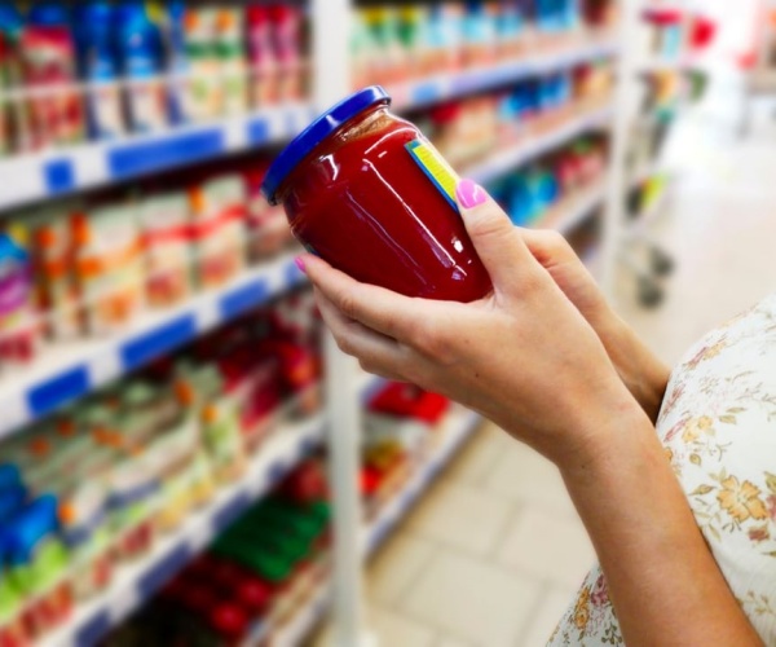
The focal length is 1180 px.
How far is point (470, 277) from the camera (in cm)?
51.2
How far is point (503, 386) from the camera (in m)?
0.473
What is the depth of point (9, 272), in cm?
75.1
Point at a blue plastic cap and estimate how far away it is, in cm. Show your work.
Position in the image: (318, 136)
Edge pixels: (261, 185), (379, 86)
Span in pixels = √((379 − 261)² + (185 − 86)²) = 154 px
Real span ≈ 6.8 cm
Depth = focal length × real span / span in pixels = 1180 × 6.8 / 154 = 52.1 cm
